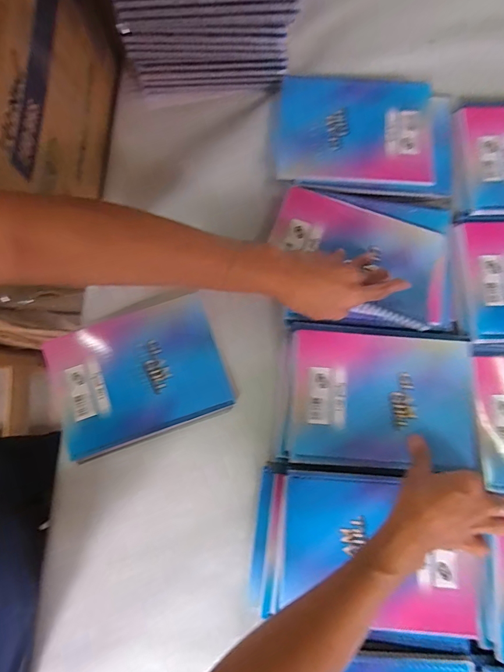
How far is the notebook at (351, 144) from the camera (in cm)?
51.3
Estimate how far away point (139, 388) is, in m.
0.454
